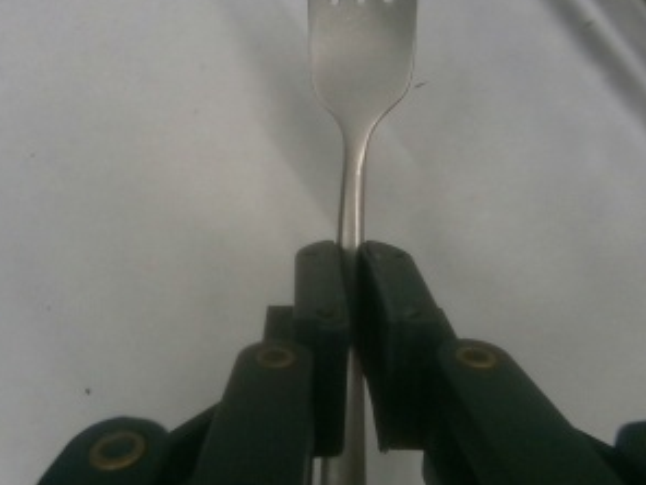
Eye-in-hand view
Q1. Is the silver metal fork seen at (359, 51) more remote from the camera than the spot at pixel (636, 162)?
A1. No.

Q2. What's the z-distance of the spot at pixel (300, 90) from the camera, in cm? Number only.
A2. 14.7

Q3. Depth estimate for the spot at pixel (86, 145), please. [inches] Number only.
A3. 5.7

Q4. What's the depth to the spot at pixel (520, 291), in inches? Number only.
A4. 5.5

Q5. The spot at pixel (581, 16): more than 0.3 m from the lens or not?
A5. No.

